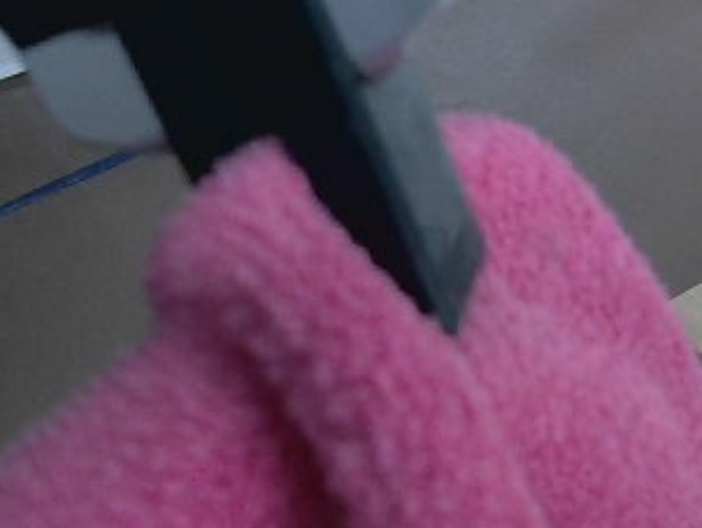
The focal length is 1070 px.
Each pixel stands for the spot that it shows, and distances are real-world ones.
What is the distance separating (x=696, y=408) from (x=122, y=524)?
72mm

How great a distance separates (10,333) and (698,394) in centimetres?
43.9

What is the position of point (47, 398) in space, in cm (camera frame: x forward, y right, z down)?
(49.2, -13.7, 6.1)

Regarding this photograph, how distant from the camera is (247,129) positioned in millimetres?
106

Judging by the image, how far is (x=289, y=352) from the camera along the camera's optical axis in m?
0.100

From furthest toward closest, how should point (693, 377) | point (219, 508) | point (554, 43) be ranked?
point (554, 43) > point (693, 377) > point (219, 508)

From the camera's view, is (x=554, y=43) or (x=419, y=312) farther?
(x=554, y=43)

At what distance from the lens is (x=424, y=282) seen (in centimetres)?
10.7

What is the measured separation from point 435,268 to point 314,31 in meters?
0.026

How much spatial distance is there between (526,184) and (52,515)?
0.062 m

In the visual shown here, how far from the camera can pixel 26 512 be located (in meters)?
0.097

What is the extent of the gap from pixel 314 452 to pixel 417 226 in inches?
0.96

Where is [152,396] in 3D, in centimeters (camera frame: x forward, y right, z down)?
(10.2, -1.9, 1.3)

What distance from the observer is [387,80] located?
0.104 meters

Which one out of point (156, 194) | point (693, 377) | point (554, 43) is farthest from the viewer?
point (554, 43)

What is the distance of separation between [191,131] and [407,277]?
0.026 meters

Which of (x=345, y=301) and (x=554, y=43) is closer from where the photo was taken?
(x=345, y=301)

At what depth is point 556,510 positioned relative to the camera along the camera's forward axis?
113mm

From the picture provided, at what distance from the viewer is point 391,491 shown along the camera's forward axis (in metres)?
0.097

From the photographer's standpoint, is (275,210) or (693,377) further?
(693,377)

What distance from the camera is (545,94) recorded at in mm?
603

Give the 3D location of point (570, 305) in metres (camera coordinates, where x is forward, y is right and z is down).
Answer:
(0.122, 0.025, 0.005)

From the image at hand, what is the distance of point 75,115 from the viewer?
0.366 ft
